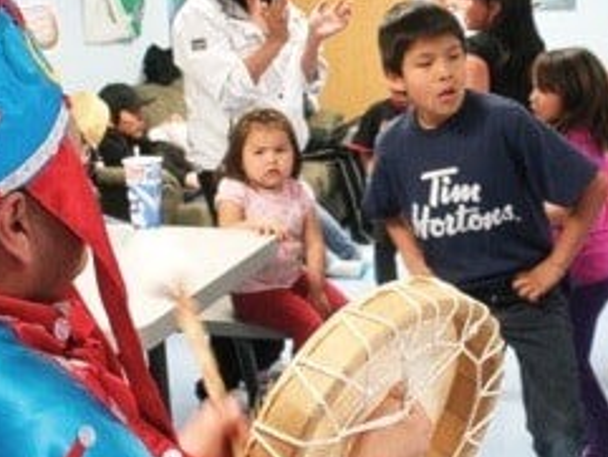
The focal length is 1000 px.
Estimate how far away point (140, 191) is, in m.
2.205
